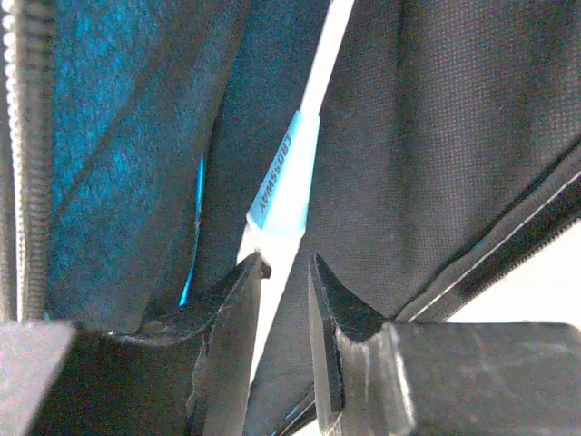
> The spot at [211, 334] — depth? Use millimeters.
69 mm.
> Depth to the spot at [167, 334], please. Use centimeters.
6.6 cm.
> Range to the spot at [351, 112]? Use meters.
0.197 m.
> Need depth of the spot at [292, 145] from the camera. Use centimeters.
12.5 cm.
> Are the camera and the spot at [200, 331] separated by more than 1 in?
Yep.
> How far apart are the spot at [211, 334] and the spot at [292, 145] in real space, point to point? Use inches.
3.0 in.
